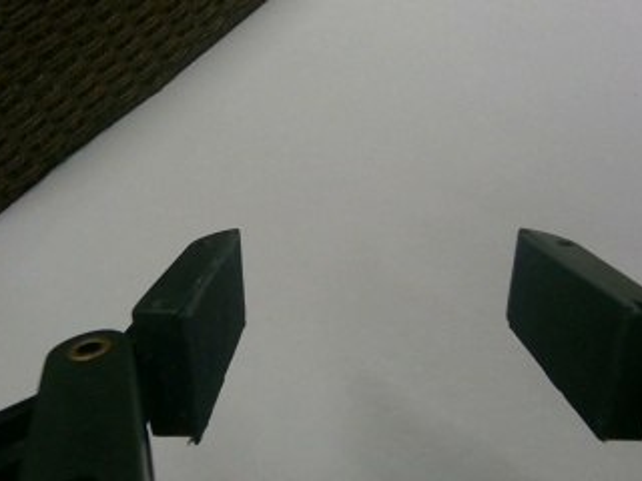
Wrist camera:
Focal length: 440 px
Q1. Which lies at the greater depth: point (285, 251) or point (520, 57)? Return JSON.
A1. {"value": "point (520, 57)"}

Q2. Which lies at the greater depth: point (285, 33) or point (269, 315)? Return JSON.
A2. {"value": "point (285, 33)"}

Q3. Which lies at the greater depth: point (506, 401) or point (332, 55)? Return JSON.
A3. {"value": "point (332, 55)"}

